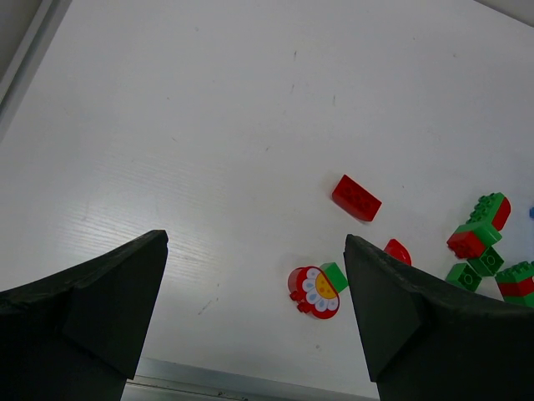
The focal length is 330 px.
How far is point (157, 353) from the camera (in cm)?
34.6
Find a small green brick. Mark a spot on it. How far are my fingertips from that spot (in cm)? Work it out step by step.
Where the fingertips would meet: at (253, 240), depth ≈ 14.9 cm
Small green brick: at (462, 276), depth ≈ 43.7 cm
Ahead = object depth - fingertip depth = 43.7 - 14.9 = 28.8 cm
Right of the fingertips ≈ 27.0 cm
Down from the fingertips ≈ 8.1 cm
Distance = √(ahead² + right² + down²) = √(28.8² + 27.0² + 8.1²) = 40.3 cm
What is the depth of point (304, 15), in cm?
49.5
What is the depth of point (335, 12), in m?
0.512
